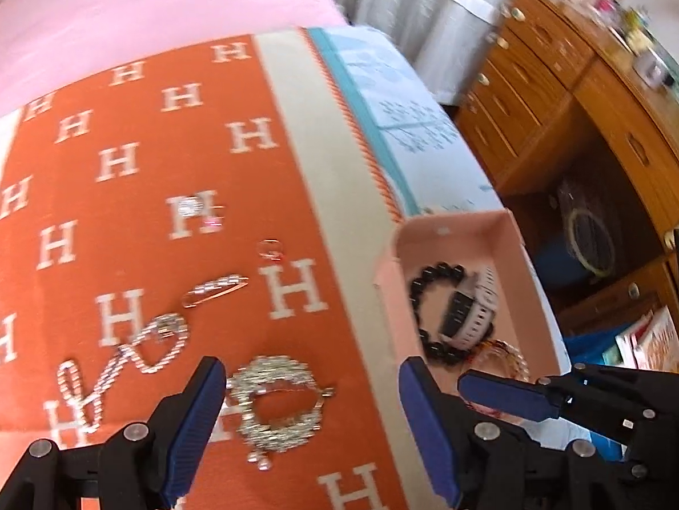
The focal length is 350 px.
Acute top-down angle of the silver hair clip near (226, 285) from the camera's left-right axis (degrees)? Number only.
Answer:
25
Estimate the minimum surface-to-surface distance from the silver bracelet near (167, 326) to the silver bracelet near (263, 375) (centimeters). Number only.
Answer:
4.9
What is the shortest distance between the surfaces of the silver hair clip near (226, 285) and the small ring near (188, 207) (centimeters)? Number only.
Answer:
6.9
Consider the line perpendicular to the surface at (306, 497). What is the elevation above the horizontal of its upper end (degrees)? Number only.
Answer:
90
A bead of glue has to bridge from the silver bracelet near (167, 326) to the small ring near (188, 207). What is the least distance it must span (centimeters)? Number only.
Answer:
9.4
